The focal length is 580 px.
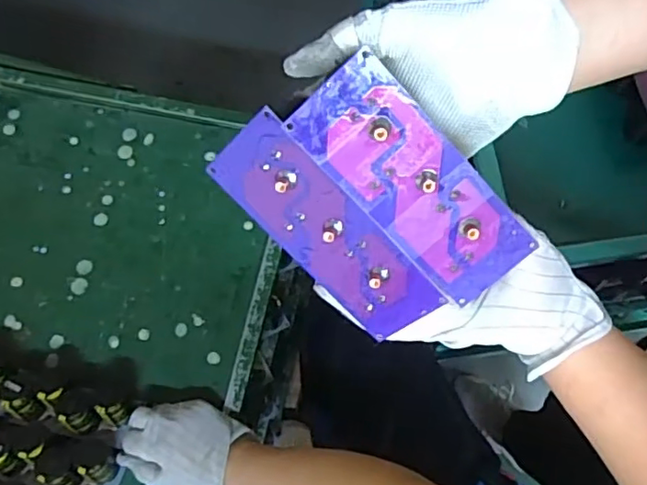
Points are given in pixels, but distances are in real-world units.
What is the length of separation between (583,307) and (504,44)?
6.11 inches

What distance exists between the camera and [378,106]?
0.271m

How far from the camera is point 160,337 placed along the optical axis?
70.3cm

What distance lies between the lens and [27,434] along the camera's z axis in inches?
24.82

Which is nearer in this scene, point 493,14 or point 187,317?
point 493,14

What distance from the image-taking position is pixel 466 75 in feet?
0.943

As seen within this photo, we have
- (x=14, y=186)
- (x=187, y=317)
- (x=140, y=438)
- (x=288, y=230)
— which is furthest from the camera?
(x=14, y=186)

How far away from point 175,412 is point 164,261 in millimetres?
197

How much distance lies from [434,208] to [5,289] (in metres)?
0.628

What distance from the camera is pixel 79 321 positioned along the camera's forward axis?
717mm

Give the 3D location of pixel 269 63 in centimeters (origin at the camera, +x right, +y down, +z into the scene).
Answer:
(-14.2, -47.5, 156.1)

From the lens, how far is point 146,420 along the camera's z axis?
2.020 ft

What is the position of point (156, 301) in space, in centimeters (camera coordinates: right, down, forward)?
(-20.1, 7.2, 71.9)

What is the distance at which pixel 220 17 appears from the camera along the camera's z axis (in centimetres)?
156.3

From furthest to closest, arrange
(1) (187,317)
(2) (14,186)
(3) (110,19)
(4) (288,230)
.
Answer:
(3) (110,19) > (2) (14,186) > (1) (187,317) > (4) (288,230)

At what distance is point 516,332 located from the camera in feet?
1.064

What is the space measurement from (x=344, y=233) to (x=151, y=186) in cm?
52.5

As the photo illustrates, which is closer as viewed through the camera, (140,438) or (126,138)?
(140,438)

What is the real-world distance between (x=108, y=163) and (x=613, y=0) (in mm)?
666

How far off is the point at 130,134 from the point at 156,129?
3.6 cm

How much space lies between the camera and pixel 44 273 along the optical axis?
2.431 ft

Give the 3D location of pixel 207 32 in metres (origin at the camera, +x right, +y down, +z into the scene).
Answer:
(-0.305, -0.554, 1.559)

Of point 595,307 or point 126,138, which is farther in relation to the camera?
point 126,138
